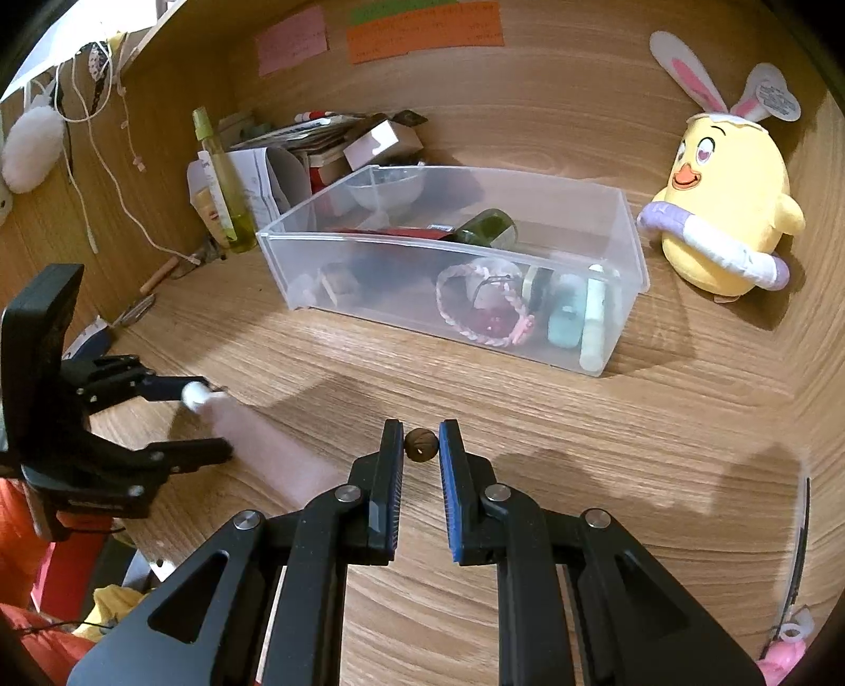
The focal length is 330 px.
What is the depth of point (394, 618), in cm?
10.5
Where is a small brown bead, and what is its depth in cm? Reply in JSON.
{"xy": [421, 445], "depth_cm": 12.3}
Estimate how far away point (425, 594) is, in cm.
11.2
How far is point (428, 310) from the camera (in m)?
0.21
